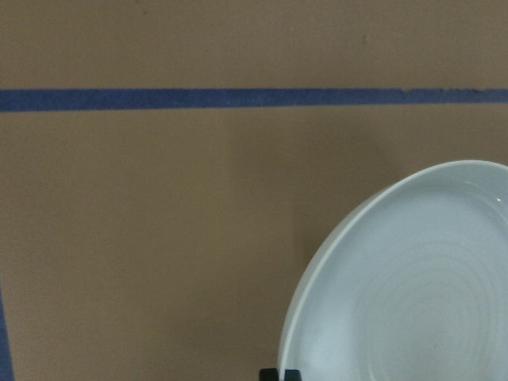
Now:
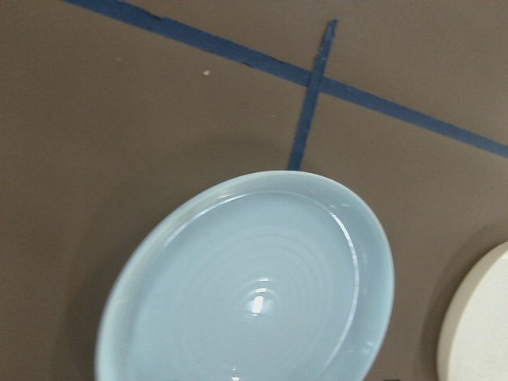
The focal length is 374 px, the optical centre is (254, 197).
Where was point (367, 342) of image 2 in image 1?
out of view
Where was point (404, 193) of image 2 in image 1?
out of view
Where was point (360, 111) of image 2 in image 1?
out of view
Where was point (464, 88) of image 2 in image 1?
out of view
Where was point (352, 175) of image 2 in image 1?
out of view
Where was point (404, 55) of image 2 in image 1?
out of view
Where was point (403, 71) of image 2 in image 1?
out of view
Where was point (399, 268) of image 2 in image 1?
out of view
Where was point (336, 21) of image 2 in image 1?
out of view
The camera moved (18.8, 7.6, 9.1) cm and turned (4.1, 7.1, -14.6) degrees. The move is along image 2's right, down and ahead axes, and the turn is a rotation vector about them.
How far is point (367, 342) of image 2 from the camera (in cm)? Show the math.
Match in image 1: out of view, so can't triangulate
Depth ≈ 25.2 cm
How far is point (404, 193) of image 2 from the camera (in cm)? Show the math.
Match in image 1: out of view, so can't triangulate
Depth ≈ 26.8 cm
